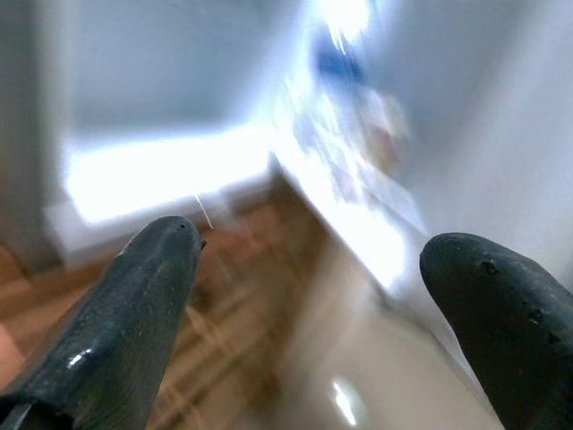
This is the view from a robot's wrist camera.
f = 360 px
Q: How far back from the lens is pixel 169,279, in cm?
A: ~7.7 cm
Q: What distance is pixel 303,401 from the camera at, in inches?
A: ~35.8 in
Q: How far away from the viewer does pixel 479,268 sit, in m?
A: ~0.077 m
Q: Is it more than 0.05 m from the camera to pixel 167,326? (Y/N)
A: Y
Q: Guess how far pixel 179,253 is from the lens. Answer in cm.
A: ~8.3 cm
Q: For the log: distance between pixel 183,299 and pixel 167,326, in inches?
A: ~0.5 in
